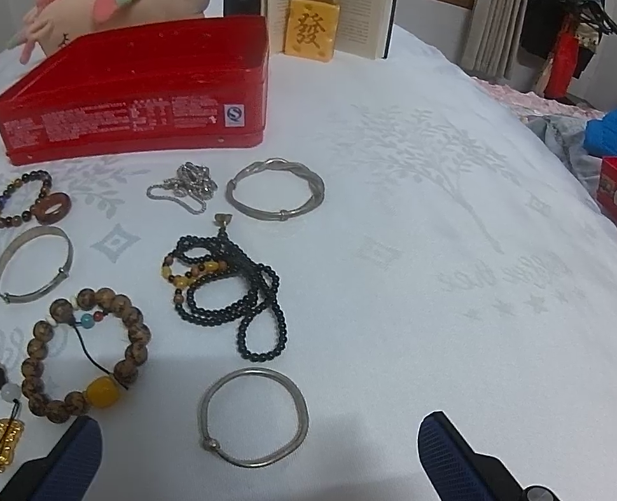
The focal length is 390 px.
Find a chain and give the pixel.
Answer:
[185,185]

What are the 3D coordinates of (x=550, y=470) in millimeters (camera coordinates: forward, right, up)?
(147, 128, -103)

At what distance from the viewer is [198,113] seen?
11.19 inches

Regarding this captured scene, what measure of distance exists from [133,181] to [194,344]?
0.15 meters

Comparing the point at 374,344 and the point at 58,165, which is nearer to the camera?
the point at 374,344

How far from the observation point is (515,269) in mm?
242

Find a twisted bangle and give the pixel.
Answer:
(275,189)

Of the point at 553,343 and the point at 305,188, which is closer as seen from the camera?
the point at 553,343

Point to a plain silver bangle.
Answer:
(253, 419)

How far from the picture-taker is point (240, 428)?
15.2cm

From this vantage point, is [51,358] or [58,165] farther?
[58,165]

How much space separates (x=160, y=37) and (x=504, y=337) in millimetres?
492

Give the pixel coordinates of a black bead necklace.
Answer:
(229, 284)

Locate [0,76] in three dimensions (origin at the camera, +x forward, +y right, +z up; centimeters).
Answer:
(50.7, -54.8, 35.6)

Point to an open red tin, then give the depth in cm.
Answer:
(134,87), 26.0 cm

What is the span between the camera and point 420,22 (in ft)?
6.04

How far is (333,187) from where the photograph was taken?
280 mm

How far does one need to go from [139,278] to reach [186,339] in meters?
0.05

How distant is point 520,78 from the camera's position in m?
2.04

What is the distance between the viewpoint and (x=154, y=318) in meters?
0.19

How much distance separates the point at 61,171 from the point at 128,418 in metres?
0.23

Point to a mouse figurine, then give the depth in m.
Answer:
(312,7), 0.467 m

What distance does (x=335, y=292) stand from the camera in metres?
0.21
